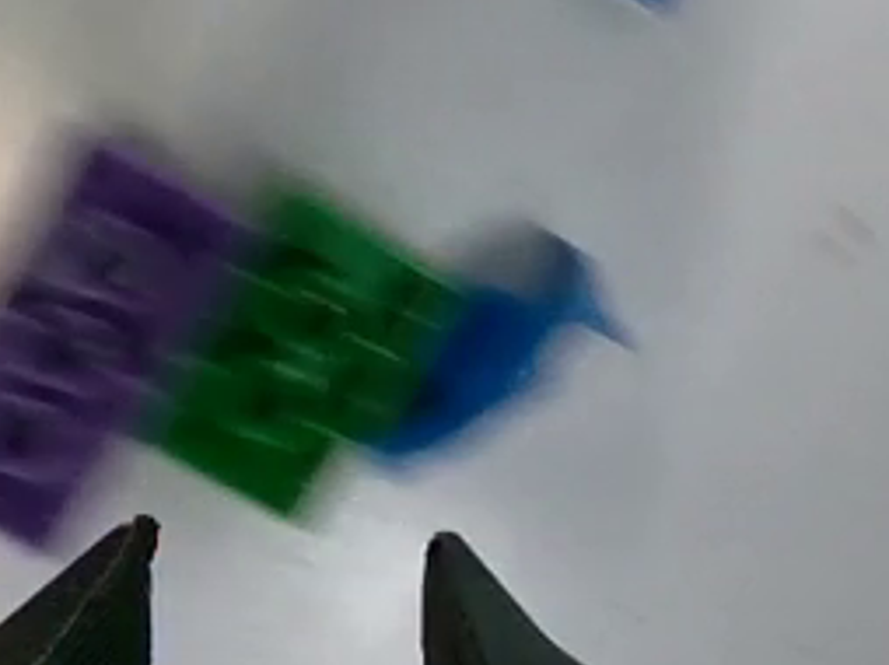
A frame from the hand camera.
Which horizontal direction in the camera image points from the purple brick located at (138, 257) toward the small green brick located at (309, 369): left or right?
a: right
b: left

a

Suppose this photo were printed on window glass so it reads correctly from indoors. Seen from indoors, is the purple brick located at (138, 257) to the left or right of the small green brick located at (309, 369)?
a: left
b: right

a

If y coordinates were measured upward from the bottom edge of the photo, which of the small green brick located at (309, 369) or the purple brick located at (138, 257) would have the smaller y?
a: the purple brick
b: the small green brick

b

